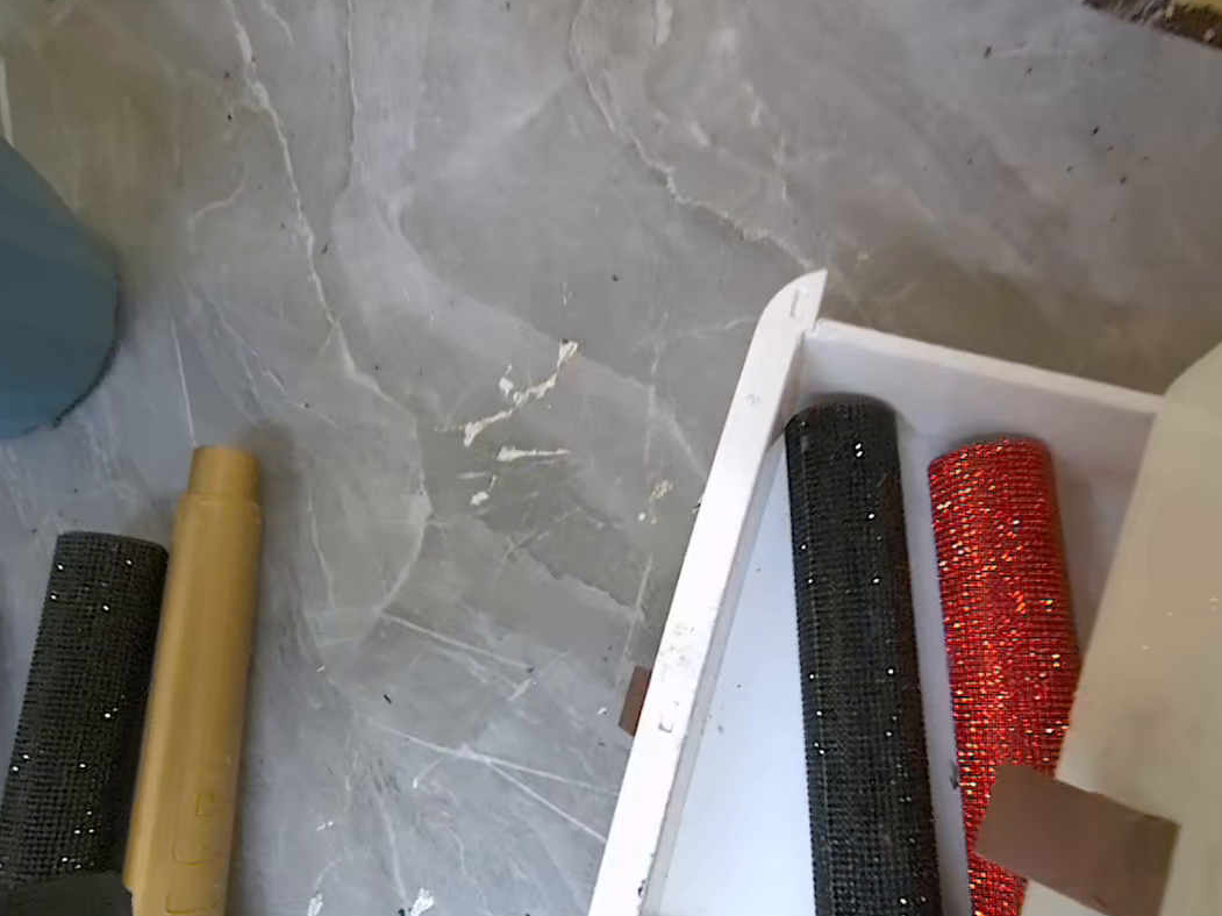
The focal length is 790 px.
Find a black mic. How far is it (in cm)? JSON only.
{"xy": [859, 681], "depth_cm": 24.3}
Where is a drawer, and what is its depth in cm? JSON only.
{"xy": [704, 563], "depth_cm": 21.3}
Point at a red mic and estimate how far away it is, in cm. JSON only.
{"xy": [1003, 622], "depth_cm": 23.8}
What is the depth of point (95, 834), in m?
0.29
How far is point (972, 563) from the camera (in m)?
0.25
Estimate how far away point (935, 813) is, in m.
0.26
